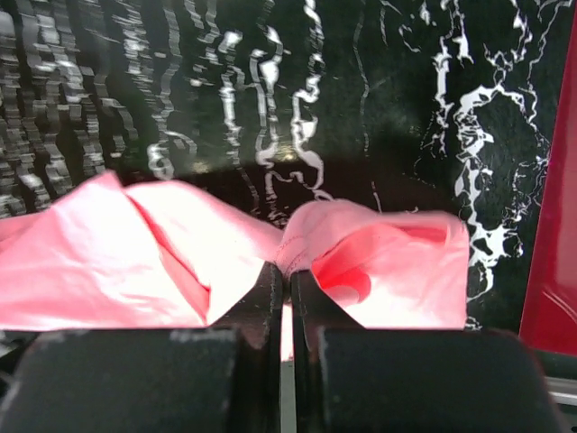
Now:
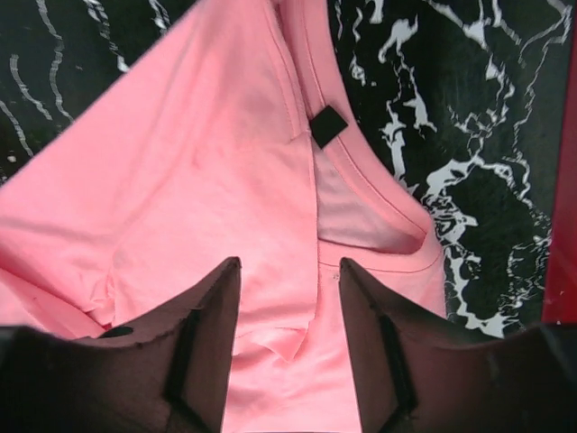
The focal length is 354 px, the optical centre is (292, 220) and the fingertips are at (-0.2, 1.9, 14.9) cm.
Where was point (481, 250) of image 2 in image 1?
[494, 164]
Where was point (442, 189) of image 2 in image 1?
[470, 109]
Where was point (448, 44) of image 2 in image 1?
[490, 0]
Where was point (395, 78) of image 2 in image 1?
[450, 20]
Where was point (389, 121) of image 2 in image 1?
[440, 51]
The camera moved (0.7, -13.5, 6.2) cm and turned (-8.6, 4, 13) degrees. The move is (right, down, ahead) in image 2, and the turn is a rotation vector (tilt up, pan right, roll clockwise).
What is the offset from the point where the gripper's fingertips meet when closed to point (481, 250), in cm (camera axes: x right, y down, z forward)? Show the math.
In image 1: (494, 164)
Lens distortion: small
Without the rotation = (494, 164) rotated by (8.6, -4, -13) degrees = (447, 69)
Disparity in y = 69 − 250 = -181 px
Pixels from centre = 69 − 220 = -151 px
Depth = (focal length × move down − pixels from centre × move ahead) ÷ disparity = (354 × (-13.5) − (-151) × 6.2) ÷ (-181) = (-4779 − (-936.2)) ÷ (-181) = -3842.8 ÷ (-181) = 21.2 cm
Right of the camera ≈ 11.5 cm
Down from the camera ≈ 1.8 cm
From the fingertips = (right, down, depth) − fingertips = (11.5, 1.8, 21.2) − (-0.2, 1.9, 14.9) = (11.7, -0.1, 6.3) cm
Between the fingers? no
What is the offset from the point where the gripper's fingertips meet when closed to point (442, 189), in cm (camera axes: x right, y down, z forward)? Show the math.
In image 1: (470, 109)
Lens distortion: small
Without the rotation = (470, 109) rotated by (8.6, -4, -13) degrees = (415, 15)
Disparity in y = 15 − 189 = -174 px
Pixels from centre = 15 − 220 = -205 px
Depth = (focal length × move down − pixels from centre × move ahead) ÷ disparity = (354 × (-13.5) − (-205) × 6.2) ÷ (-174) = (-4779 − (-1271)) ÷ (-174) = -3508 ÷ (-174) = 20.2 cm
Right of the camera = (x − centre x) × depth ÷ focal length = (442 − 292) × 20.2 ÷ 354 = 8.6 cm
Down from the camera = (y − centre y) × depth ÷ focal length = (189 − 220) × 20.2 ÷ 354 = -1.8 cm
From the fingertips = (right, down, depth) − fingertips = (8.6, -1.8, 20.2) − (-0.2, 1.9, 14.9) = (8.8, -3.7, 5.3) cm
Between the fingers? no
